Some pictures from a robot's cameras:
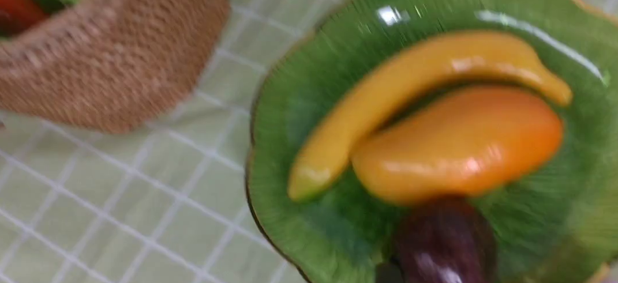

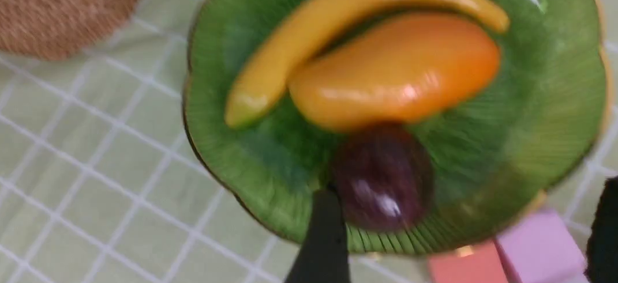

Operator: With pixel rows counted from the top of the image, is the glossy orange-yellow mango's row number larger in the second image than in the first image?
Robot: no
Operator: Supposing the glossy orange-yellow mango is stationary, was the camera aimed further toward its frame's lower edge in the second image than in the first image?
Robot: yes
